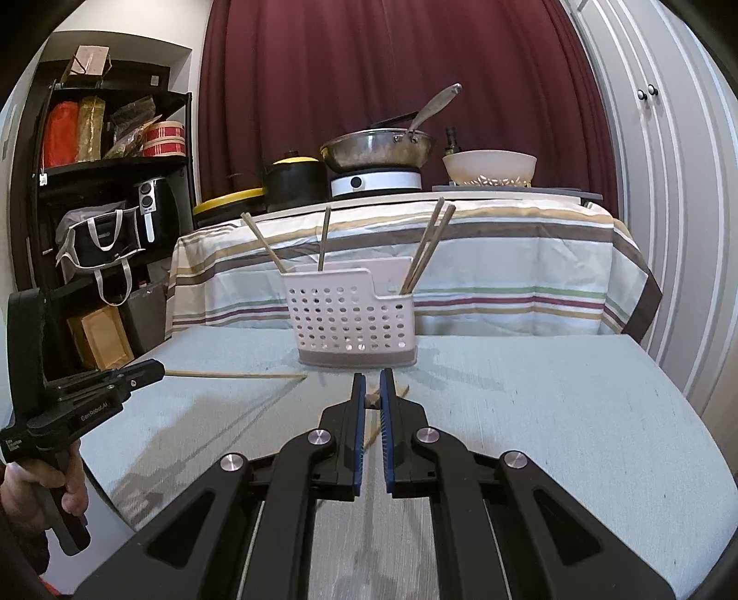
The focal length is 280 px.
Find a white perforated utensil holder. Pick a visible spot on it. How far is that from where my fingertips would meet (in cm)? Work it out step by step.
Where the fingertips would meet: pixel (373, 389), depth: about 12.9 cm
White perforated utensil holder: pixel (349, 317), depth: about 38.4 cm
Ahead = object depth - fingertip depth = 38.4 - 12.9 = 25.5 cm
Right of the fingertips: about -3.0 cm
Down from the fingertips: about -2.8 cm
Straight-line distance = sqrt(ahead^2 + right^2 + down^2) = sqrt(25.5^2 + (-3.0)^2 + (-2.8)^2) = 25.8 cm
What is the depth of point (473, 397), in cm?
30.7
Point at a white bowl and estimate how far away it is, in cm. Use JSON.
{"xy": [475, 167], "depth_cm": 51.9}
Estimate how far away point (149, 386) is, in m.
0.375
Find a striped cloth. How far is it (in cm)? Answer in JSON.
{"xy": [519, 263], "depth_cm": 47.8}
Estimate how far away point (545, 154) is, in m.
0.774
